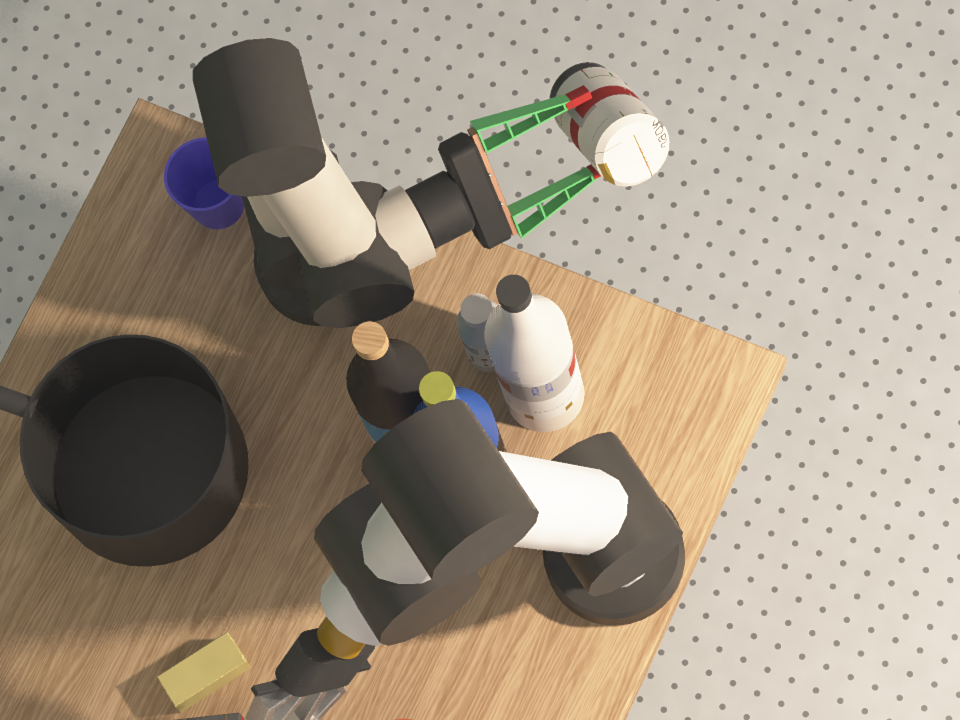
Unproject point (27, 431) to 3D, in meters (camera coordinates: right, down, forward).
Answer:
(-0.427, 0.067, 2.940)

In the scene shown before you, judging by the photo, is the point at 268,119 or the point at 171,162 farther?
the point at 171,162

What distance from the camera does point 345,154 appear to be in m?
3.787

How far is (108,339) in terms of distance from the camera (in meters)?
2.947

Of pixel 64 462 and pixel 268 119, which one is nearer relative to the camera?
pixel 268 119

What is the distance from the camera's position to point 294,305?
302.2 cm

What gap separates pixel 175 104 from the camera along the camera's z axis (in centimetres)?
383.4

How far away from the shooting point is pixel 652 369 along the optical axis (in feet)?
9.834

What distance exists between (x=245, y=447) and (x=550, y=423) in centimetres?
29.7

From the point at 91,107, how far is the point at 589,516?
4.542 feet

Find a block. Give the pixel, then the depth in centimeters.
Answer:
(203,672), 292.4 centimeters

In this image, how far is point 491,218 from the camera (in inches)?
114.41

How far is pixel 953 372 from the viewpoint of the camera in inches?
142.32

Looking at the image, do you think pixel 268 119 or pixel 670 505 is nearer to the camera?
pixel 268 119

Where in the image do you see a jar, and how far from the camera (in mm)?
(612, 126), 2850 mm

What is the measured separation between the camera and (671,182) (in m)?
3.728

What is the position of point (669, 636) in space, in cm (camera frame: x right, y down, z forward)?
(21.6, 31.5, 355.5)

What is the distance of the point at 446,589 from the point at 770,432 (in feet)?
3.533

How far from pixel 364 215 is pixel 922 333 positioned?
101.9 cm
